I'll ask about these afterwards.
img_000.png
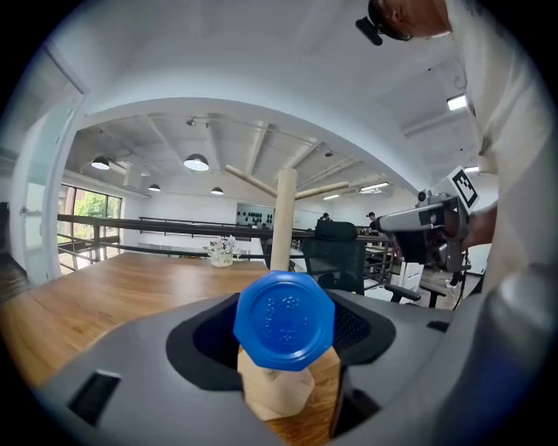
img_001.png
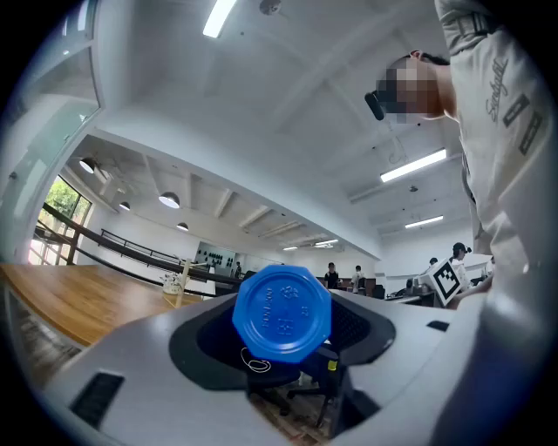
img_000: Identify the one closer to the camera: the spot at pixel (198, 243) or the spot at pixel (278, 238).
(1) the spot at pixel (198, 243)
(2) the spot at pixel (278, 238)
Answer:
2
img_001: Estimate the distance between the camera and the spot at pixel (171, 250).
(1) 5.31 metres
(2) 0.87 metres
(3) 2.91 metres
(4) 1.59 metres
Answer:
1
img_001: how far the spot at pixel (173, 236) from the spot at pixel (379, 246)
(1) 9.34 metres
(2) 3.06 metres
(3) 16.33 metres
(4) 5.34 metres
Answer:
1
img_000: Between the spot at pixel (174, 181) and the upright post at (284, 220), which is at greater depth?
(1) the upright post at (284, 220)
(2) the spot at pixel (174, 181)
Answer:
2
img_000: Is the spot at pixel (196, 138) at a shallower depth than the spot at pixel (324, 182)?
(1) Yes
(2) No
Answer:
1
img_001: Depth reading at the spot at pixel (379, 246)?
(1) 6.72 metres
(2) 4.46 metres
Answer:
2
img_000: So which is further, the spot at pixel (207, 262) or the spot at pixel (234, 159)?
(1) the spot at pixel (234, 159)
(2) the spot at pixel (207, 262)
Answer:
1
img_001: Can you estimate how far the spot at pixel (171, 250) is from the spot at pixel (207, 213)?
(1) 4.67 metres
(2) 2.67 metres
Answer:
2
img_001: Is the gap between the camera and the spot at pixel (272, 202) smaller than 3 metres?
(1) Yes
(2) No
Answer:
1
